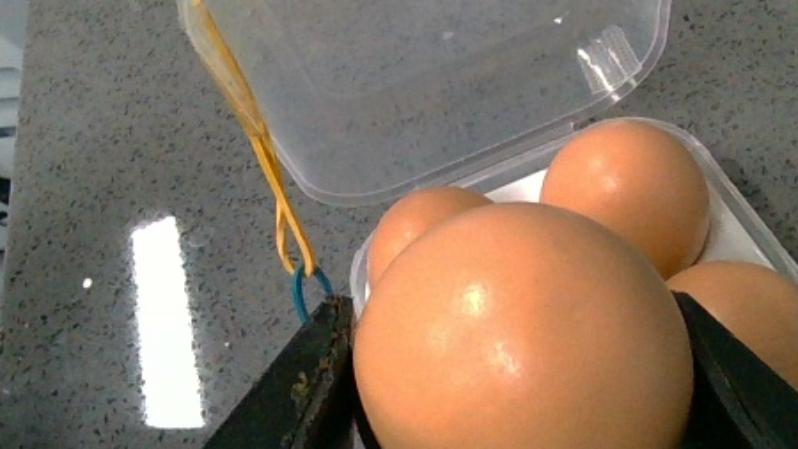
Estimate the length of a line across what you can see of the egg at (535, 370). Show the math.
Real size ≈ 3.8 cm
Edge pixels: (379, 445), (674, 304)
Apparent size = √((674 − 379)² + (445 − 304)²) = 327 px
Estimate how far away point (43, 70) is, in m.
0.36
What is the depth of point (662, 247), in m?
0.16
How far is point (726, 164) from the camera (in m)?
0.23
